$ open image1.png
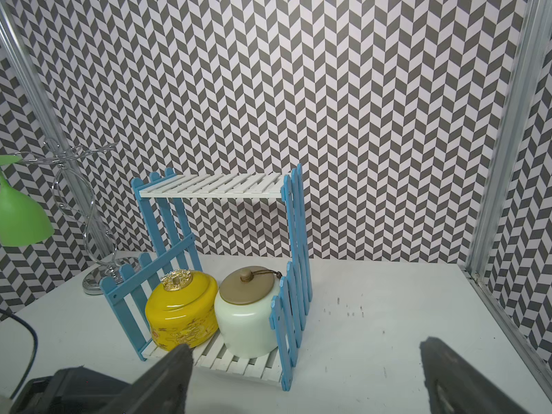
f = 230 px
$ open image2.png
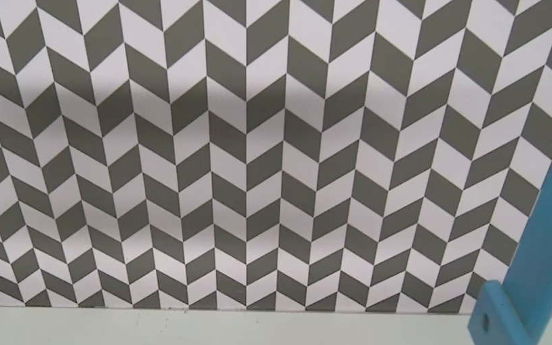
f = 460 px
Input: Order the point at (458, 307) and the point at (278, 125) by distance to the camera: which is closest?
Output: the point at (278, 125)
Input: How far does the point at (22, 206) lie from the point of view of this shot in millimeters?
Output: ~314 mm
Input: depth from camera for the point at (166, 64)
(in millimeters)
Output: ~290 mm
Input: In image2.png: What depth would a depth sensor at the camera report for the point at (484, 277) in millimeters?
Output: ~369 mm
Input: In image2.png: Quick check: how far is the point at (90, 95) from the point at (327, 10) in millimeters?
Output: ~149 mm
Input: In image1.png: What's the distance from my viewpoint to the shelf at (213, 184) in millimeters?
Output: ~419 mm
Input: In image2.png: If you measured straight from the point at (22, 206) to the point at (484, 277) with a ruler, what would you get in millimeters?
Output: ~348 mm
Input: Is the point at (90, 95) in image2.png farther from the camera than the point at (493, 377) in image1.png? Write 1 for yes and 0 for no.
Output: 0
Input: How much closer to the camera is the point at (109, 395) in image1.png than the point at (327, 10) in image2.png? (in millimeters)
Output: 102 mm
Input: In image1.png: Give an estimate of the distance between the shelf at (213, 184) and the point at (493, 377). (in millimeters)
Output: ~546 mm
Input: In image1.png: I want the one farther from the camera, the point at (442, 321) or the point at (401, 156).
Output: the point at (401, 156)
